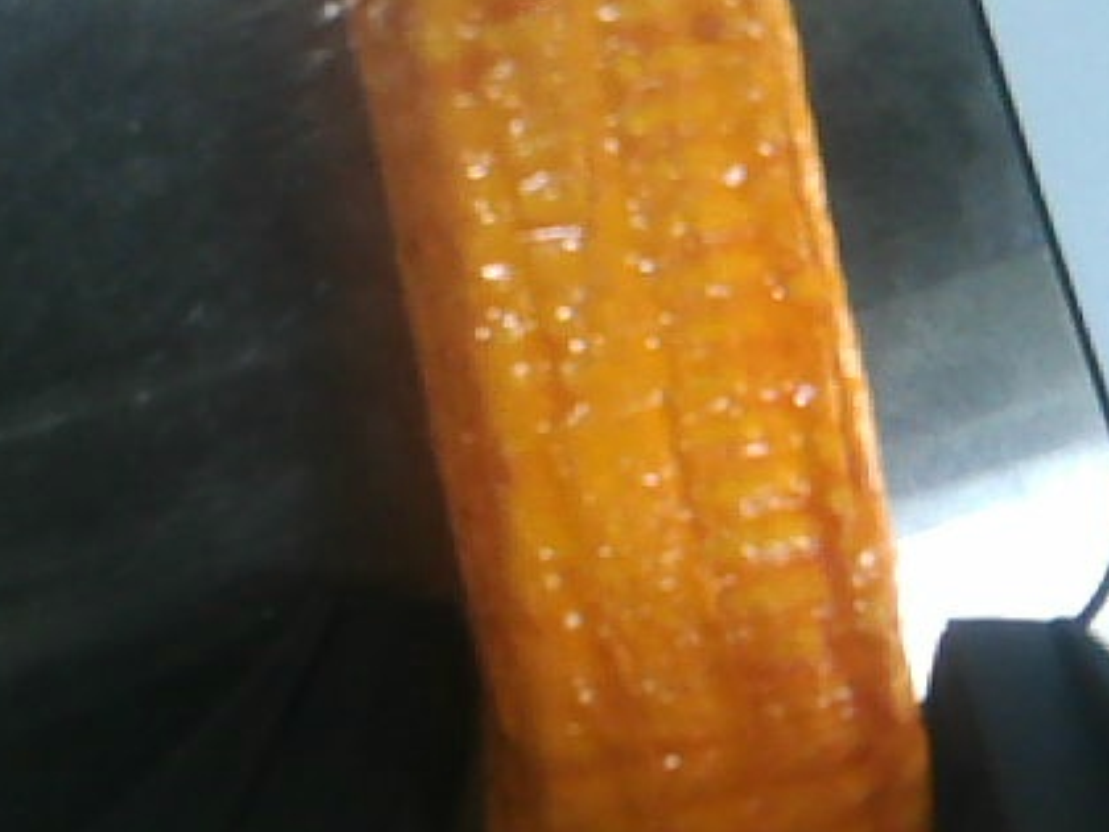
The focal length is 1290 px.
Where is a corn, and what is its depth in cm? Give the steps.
Position in the image: (579, 43)
Edge pixels: (436, 443), (863, 369)
Size in the image = √((863 - 436)² + (443 - 369)²) = 433 px
True size ≈ 3.5 cm
Depth = focal length × true size / size in the image = 1290 × 3.5 / 433 = 10.4 cm
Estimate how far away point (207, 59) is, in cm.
13.0
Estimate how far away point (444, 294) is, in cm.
10.0
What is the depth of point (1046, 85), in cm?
21.0
